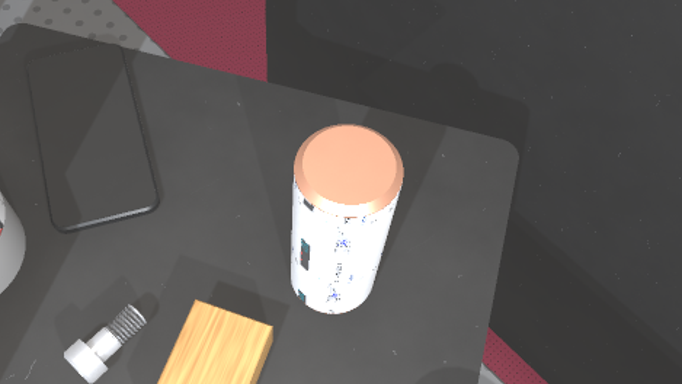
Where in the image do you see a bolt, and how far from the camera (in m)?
[103, 345], 0.407 m

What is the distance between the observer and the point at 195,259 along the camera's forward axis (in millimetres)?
460

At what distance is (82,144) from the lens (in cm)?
48.9

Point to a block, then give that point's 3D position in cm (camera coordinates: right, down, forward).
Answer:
(210, 377), at (-7.4, 10.4, 39.3)

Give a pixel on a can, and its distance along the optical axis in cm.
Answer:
(342, 214), 33.6 cm

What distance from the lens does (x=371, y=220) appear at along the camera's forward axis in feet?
1.130

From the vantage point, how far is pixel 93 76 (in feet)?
1.705

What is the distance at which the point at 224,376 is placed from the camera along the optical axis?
1.294 ft

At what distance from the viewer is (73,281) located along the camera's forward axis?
44.6cm

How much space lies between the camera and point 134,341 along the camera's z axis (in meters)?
0.429
